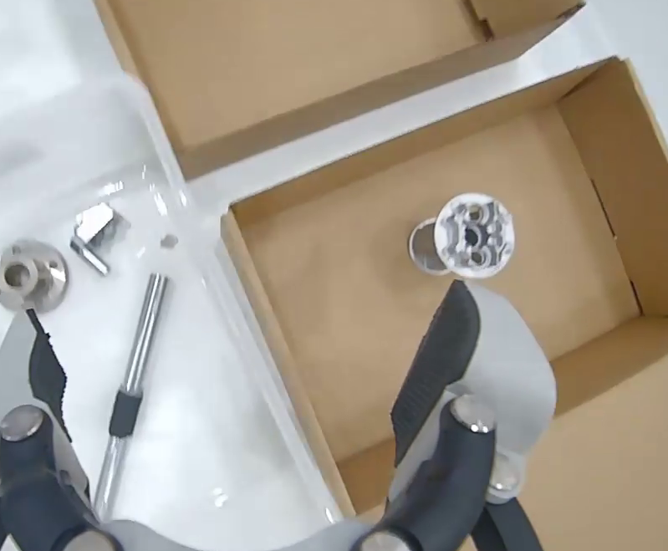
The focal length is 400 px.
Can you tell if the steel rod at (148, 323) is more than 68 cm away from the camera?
no
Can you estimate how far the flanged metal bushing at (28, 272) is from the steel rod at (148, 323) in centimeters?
My estimate is 9.7 cm.
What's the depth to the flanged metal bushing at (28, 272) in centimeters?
It's about 26.2 cm away.
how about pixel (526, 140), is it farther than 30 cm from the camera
yes
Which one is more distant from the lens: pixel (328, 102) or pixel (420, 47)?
Pixel (420, 47) is the farther one.
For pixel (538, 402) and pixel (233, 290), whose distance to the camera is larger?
My answer is pixel (233, 290).
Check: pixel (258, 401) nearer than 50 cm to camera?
yes
